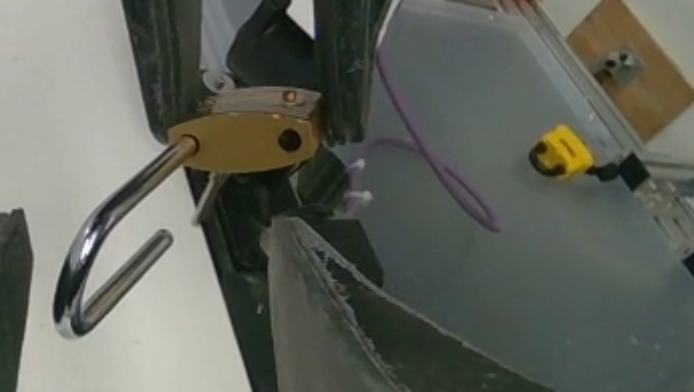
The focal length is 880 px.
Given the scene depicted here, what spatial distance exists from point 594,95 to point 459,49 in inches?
7.34

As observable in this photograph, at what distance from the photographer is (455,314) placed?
27.39 inches

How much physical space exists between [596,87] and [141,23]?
0.99 meters

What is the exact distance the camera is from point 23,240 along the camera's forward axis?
0.14 meters

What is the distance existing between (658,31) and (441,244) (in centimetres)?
230.1

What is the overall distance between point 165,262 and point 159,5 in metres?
0.42

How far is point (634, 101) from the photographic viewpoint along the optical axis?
2851mm

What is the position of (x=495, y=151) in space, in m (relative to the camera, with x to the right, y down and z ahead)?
(0.138, -0.045, 0.886)

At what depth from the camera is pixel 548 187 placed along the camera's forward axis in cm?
88.7

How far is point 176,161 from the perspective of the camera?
6.66 inches

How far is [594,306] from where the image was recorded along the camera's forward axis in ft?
2.62

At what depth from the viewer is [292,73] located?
1.832 ft

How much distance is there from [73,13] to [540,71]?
57.2 cm

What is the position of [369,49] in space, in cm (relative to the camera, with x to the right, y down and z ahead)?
(0.4, -3.1, 18.9)

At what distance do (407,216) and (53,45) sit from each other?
321 mm

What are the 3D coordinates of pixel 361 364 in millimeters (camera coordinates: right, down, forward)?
(1, 16, 85)

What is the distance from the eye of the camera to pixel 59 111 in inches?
24.21

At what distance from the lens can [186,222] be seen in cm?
60.8
